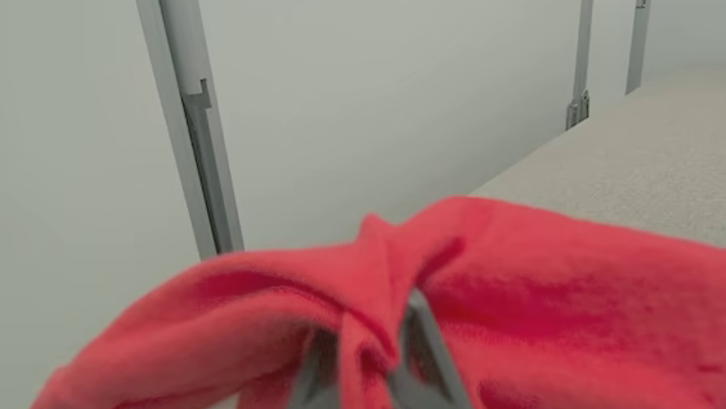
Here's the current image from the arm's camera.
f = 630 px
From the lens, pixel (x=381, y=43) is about nine hundred ninety-eight millimetres away.
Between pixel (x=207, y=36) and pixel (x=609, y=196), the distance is four hundred ninety-six millimetres.
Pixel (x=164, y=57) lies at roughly seven hundred twenty-six millimetres from the camera.
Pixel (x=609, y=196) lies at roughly six hundred ninety-one millimetres from the camera.
